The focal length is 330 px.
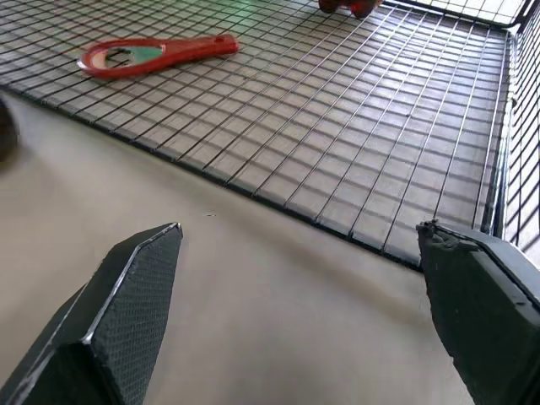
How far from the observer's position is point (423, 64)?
22.7 cm

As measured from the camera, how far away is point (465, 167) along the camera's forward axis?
0.156m

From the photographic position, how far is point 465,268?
74 mm

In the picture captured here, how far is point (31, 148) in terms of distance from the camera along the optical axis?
14.9 cm

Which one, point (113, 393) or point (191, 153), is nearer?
point (113, 393)

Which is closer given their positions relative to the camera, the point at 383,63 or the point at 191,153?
the point at 191,153

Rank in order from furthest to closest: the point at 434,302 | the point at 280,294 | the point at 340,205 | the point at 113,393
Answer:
the point at 340,205
the point at 280,294
the point at 434,302
the point at 113,393

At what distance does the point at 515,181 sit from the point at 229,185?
0.407ft

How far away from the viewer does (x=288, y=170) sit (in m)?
0.147

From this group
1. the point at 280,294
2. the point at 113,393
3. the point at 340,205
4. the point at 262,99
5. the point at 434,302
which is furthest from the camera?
the point at 262,99

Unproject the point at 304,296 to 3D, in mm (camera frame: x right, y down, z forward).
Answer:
(12, 31, 107)

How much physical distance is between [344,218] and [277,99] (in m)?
0.089

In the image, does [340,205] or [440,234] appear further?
[340,205]

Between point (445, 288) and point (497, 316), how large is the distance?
17 millimetres

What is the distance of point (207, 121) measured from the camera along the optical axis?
0.167 metres

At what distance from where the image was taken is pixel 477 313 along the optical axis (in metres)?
0.069

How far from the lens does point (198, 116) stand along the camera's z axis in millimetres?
170

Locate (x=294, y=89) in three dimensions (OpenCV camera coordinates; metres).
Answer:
(0.016, -0.067, 0.196)

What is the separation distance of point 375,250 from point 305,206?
3.1cm

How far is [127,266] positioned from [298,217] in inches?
2.88

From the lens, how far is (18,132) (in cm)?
15.7

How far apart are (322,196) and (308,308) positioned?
0.162ft

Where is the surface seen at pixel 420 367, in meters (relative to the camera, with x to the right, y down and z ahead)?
(0.043, 0.047, 0.093)
